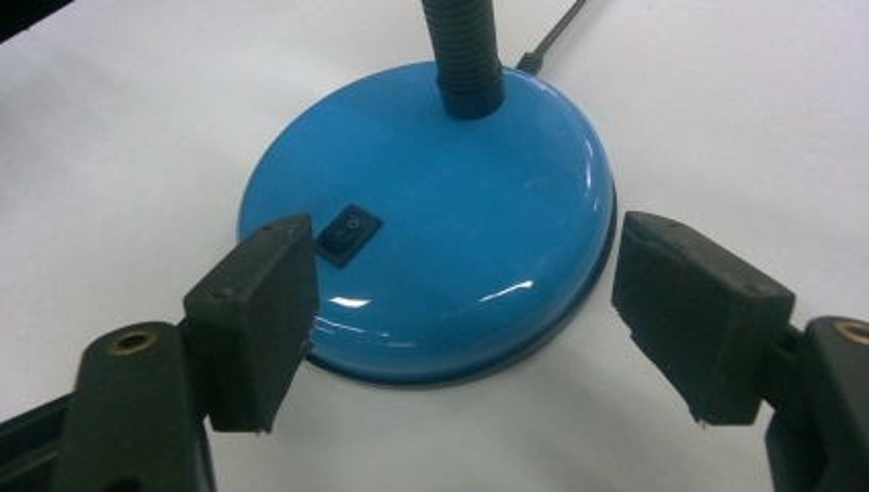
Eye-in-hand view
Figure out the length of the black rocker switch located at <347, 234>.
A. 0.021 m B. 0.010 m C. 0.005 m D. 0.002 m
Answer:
A. 0.021 m
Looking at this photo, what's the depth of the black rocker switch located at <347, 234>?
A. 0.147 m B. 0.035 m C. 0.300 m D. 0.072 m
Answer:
A. 0.147 m
